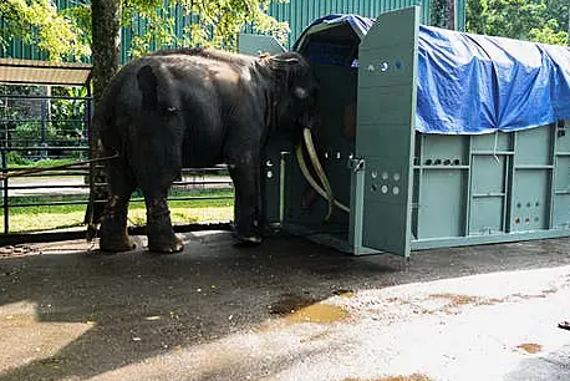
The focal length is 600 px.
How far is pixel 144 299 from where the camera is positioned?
5741 mm

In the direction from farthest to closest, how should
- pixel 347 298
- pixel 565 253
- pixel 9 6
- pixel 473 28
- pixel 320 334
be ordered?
pixel 473 28 → pixel 9 6 → pixel 565 253 → pixel 347 298 → pixel 320 334

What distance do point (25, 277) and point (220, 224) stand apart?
3895 millimetres

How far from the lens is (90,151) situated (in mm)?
9355

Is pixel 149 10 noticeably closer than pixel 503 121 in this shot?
No

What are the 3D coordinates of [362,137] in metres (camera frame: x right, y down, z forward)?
(1.00, -0.68, 7.67)

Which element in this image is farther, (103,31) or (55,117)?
(55,117)

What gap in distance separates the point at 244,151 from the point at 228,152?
0.22m

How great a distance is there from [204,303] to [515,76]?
226 inches

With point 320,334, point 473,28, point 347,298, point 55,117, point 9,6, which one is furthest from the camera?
point 473,28

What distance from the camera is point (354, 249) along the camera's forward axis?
25.5ft

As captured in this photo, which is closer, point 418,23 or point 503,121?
point 418,23

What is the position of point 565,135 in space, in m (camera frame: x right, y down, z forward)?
(4.42, -0.87, 9.36)

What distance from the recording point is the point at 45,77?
10902mm

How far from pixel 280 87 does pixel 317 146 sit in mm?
1405

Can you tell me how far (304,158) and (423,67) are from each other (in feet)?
8.13

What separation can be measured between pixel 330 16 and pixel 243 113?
76.8 inches

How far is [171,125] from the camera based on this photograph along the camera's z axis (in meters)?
7.29

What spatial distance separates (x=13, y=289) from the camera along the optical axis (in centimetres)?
604

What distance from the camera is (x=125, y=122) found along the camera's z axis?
7303 millimetres

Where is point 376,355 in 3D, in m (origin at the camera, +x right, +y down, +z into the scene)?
(0.67, 1.21, 4.42)

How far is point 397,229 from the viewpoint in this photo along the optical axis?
7.13 m

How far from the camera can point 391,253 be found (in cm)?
727
